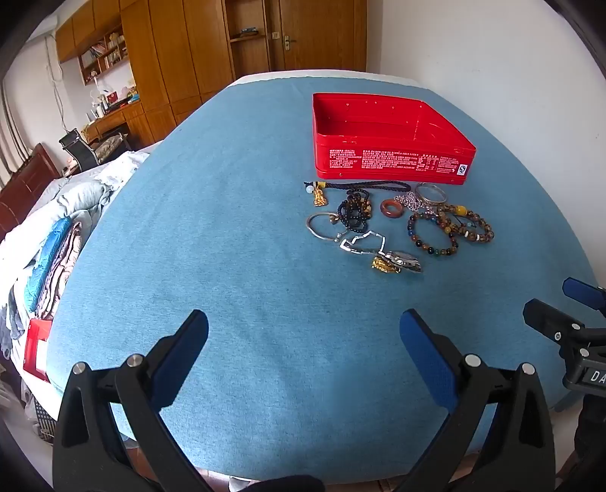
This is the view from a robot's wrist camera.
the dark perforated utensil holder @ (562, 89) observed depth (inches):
Not in frame.
blue tablecloth position in the image:
(227, 226)
